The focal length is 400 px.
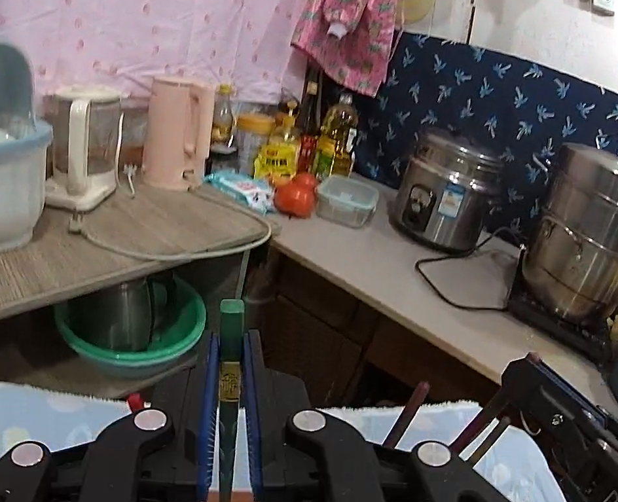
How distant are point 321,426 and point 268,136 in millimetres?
1011

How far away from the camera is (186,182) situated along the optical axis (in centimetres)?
87.1

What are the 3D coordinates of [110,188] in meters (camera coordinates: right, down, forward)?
(-0.405, -0.130, 0.752)

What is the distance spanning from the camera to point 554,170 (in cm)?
72.7

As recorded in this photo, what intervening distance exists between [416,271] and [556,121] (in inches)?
23.92

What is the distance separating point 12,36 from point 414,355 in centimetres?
99.5

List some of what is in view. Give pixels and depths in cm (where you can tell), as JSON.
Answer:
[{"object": "rice cooker", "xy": [449, 192], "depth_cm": 89.3}, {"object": "steel steamer pot", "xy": [596, 231]}, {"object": "green chopstick", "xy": [230, 357], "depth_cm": 11.5}]

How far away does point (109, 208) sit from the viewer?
71.2 centimetres

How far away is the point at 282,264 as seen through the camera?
39.14 inches

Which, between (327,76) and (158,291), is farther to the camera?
(327,76)

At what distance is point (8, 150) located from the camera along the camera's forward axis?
0.41 metres

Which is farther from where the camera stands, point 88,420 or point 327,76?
point 327,76

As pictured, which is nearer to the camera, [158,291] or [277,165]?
[158,291]

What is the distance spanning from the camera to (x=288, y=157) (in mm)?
1019

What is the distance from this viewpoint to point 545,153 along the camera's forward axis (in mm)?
971

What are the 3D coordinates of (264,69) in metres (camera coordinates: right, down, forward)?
(-0.120, -0.557, 1.149)

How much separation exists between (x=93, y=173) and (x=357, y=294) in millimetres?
557

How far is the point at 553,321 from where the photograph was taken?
71.1cm
